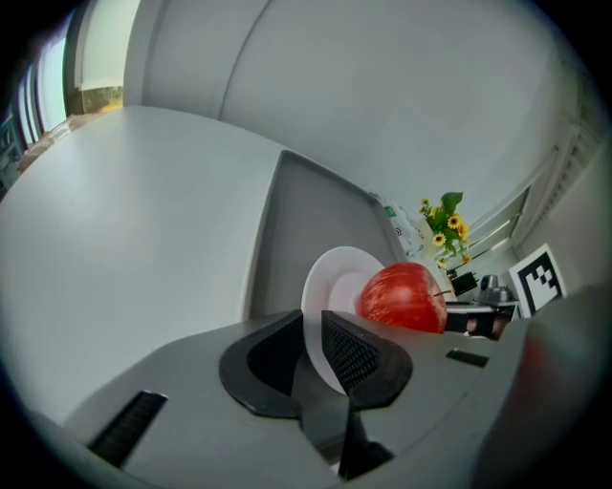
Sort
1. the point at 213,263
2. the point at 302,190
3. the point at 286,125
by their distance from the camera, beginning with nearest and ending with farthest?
the point at 213,263 → the point at 302,190 → the point at 286,125

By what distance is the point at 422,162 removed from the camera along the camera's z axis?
47.2cm

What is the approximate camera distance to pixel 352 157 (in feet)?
1.516

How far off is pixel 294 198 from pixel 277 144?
0.231 m

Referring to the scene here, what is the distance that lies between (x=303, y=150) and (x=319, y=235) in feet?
1.309

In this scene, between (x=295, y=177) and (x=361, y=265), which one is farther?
(x=295, y=177)

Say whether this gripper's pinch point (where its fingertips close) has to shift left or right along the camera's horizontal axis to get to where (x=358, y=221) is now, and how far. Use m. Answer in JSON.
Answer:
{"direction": "right", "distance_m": 0.079}

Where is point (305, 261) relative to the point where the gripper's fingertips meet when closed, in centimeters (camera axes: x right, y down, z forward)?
(-1.1, -3.7, 3.3)

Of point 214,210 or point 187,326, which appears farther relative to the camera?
point 214,210

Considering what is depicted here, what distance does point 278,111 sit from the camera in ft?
1.054

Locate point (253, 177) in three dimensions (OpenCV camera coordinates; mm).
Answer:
(-84, -103, 202)

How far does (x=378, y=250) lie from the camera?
0.230 m

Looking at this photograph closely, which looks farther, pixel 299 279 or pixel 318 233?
pixel 318 233

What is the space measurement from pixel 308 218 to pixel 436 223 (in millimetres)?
389

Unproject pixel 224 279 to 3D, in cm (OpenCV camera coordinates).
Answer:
(-7.2, 3.0, 11.2)

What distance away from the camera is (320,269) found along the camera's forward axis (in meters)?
0.142

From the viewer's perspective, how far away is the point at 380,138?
0.404m

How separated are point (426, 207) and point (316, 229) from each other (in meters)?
0.453

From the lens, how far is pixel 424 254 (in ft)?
1.155

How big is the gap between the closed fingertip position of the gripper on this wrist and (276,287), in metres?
0.039

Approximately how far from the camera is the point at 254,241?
0.347ft

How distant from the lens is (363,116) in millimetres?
345

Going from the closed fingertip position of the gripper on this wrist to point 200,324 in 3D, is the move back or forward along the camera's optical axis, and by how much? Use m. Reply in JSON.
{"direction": "back", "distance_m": 0.025}

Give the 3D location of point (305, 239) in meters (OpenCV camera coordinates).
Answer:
(-0.004, -0.006, 0.158)

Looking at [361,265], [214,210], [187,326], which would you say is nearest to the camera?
[187,326]

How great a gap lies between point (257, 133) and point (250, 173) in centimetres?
29.0

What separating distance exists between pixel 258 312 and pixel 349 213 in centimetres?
20.9
